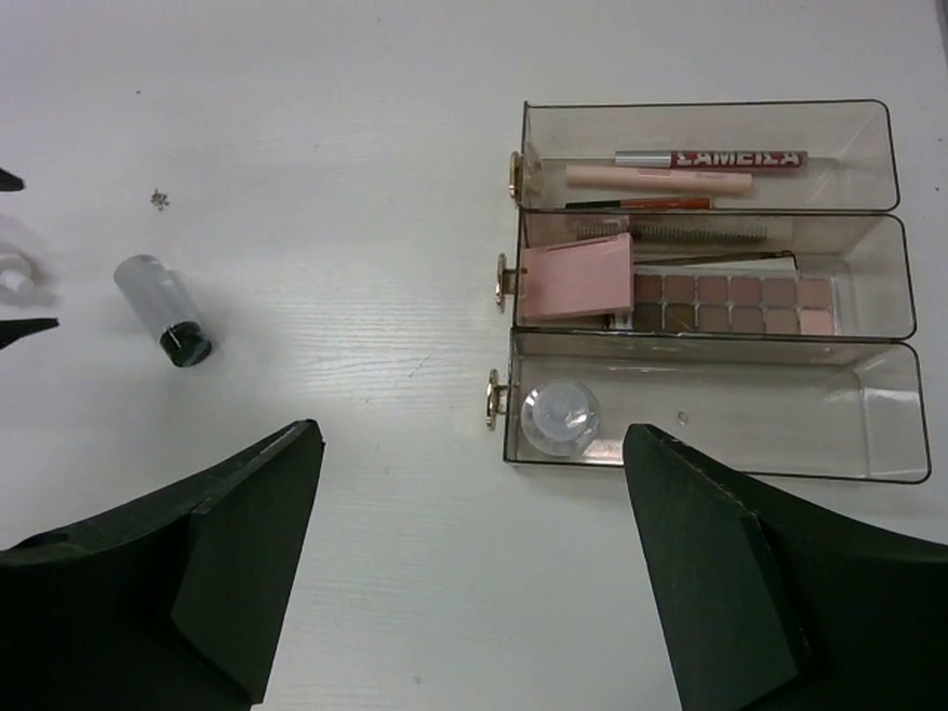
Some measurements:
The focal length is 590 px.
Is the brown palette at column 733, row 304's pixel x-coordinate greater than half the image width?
yes

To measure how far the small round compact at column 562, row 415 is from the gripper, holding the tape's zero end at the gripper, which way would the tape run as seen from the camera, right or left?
right

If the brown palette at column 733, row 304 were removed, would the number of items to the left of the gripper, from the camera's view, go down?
no

